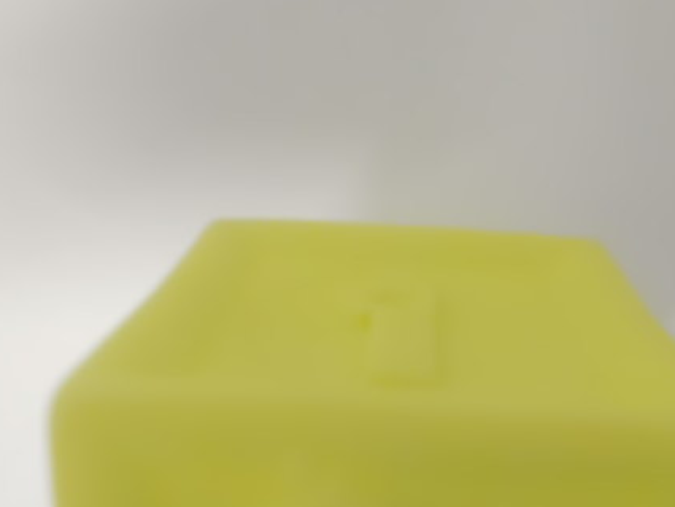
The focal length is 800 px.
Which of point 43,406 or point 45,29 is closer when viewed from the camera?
point 45,29

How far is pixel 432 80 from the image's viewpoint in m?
0.138

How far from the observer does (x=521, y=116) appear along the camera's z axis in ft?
0.455

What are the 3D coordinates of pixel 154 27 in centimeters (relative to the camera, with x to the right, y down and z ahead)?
(-3.1, -3.8, 13.9)

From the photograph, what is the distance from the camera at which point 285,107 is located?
0.141 meters

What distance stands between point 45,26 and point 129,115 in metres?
0.019

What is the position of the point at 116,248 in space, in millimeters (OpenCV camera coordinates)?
(-40, -1, 152)

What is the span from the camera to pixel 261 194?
14.7cm

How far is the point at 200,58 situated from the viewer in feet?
0.459

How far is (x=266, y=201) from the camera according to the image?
147 millimetres

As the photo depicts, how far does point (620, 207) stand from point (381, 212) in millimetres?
43

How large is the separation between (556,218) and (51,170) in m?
0.091

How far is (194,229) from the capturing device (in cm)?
15.0

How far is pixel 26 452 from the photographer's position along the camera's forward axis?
0.166m

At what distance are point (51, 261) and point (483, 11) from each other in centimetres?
9.0

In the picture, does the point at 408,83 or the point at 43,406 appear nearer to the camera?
the point at 408,83

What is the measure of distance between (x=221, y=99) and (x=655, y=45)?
0.075 meters

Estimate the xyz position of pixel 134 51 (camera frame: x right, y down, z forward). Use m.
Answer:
(-0.034, -0.034, 0.141)

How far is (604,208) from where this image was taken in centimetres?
14.3

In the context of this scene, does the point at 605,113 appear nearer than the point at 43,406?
Yes

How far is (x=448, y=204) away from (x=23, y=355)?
0.086 m
